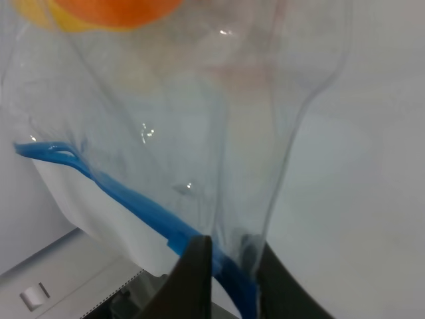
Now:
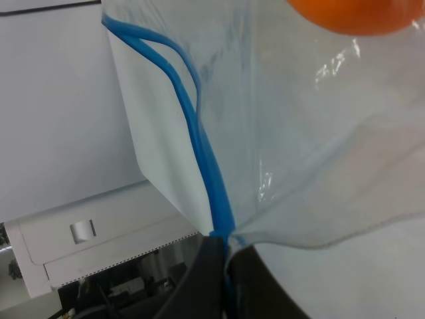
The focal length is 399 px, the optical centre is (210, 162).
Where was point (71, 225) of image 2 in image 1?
[21, 294]
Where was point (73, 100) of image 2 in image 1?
out of view
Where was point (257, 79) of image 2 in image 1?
[121, 113]
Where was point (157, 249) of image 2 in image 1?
[118, 291]
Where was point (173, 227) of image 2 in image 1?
[128, 264]
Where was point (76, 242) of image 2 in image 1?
[31, 310]
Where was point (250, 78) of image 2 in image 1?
[115, 114]
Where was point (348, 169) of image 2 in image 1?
[206, 173]
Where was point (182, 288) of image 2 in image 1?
on the gripper
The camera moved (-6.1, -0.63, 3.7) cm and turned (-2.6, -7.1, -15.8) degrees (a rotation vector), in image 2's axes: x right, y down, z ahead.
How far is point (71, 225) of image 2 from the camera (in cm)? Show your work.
Same point in image 1: (21, 294)
Lens distortion: small
Corrected for the turn = (21, 294) rotated by (2.6, 7.1, 15.8) degrees = (56, 222)
Parallax in x = 56 − 71 = -15 px
Pixels from centre = 56 − 210 = -154 px
Depth = (focal length × move right − pixels from centre × move ahead) / parallax = (399 × (-6.1) − (-154) × 3.7) / (-15) = (-2433.9 − (-569.8)) / (-15) = -1864.1 / (-15) = 124.3 cm
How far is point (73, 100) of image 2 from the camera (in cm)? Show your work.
Same point in image 1: out of view, so can't triangulate
Depth by eye ≈ 74.7 cm
